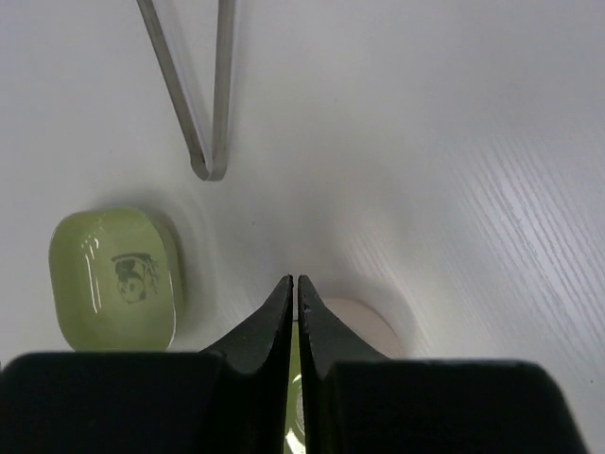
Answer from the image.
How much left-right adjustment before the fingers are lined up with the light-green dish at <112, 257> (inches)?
It comes to 7.4 in left.

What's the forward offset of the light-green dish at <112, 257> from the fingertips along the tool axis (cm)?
Close to 13.9 cm.

